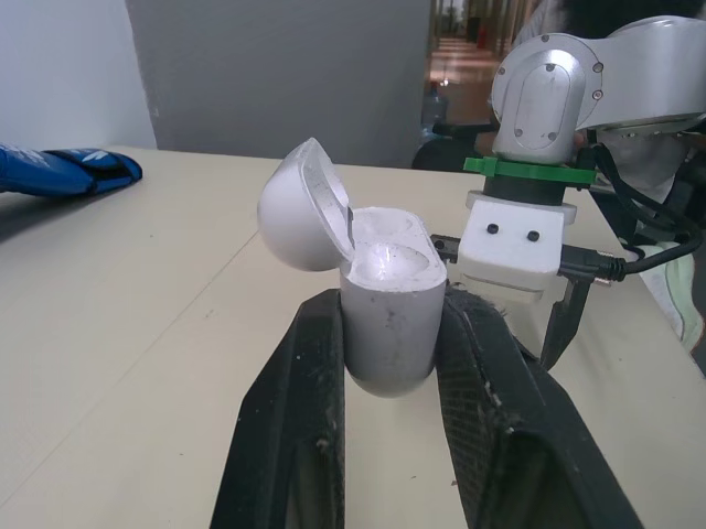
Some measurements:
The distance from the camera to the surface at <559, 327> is 23.3 centimetres.
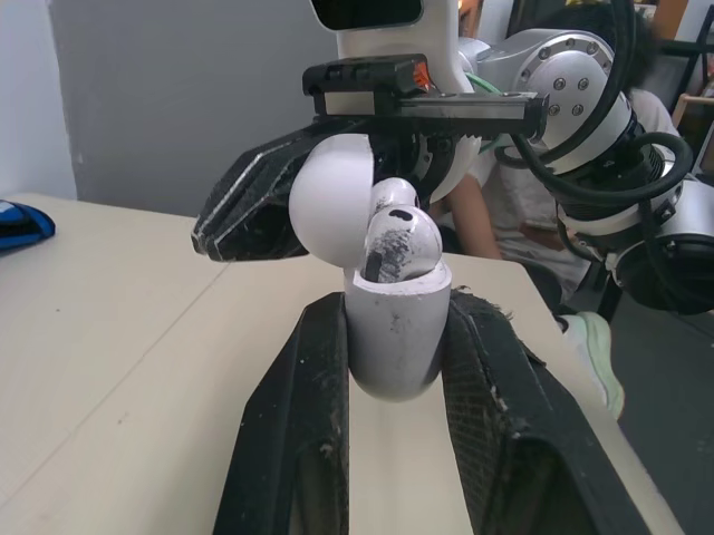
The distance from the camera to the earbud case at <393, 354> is 8.1 centimetres.
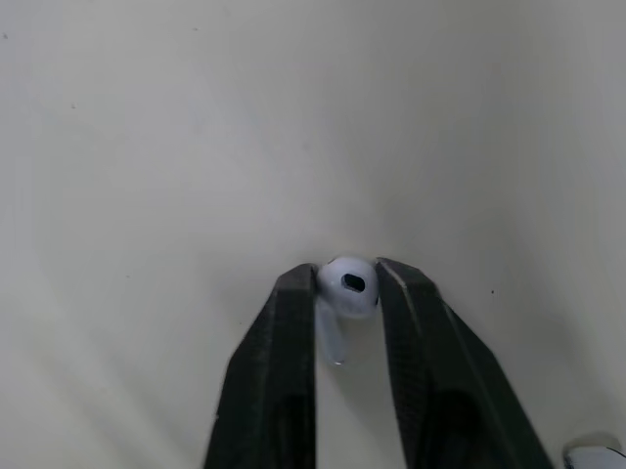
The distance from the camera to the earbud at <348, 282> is 9.7 centimetres.
